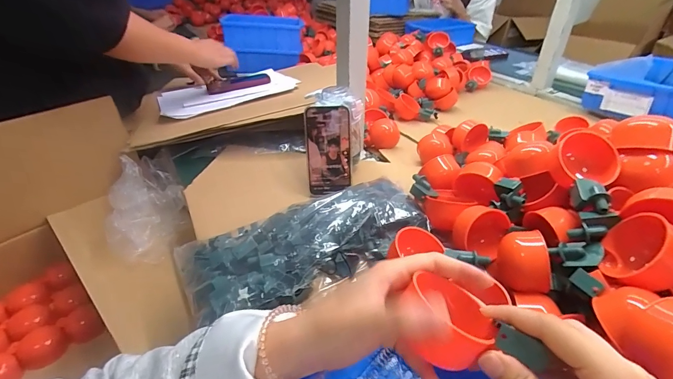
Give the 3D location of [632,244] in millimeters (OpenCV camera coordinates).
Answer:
(269, 49, 311)

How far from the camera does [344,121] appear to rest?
1.769 feet

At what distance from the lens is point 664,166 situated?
14.03 inches

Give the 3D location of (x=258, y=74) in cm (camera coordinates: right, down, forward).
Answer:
(-21.4, -31.3, 94.3)

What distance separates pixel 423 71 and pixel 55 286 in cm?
97.5

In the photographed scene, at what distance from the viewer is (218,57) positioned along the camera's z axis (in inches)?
32.89

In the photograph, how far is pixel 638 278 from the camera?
27.4 cm

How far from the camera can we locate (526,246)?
1.139 ft

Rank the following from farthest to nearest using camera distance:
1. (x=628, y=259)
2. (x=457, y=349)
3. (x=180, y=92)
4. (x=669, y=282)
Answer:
(x=180, y=92) > (x=628, y=259) > (x=669, y=282) > (x=457, y=349)

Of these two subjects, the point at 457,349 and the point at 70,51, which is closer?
the point at 457,349

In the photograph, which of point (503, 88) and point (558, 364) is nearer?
point (558, 364)

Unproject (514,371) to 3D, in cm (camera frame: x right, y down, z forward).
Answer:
(10.3, 10.4, 19.9)

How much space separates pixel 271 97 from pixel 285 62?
1.366 feet

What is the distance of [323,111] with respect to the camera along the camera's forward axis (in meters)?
0.543

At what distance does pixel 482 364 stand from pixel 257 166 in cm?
53.6

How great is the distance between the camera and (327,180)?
56.8 centimetres

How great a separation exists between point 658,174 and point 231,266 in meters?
0.469

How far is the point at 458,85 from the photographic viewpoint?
97.0 cm

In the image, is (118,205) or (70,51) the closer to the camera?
(118,205)

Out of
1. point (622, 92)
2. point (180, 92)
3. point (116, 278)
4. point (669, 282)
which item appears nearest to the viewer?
point (669, 282)

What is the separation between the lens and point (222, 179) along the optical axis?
2.158 ft

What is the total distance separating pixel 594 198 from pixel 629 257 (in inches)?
2.33

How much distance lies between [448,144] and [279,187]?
1.099 ft
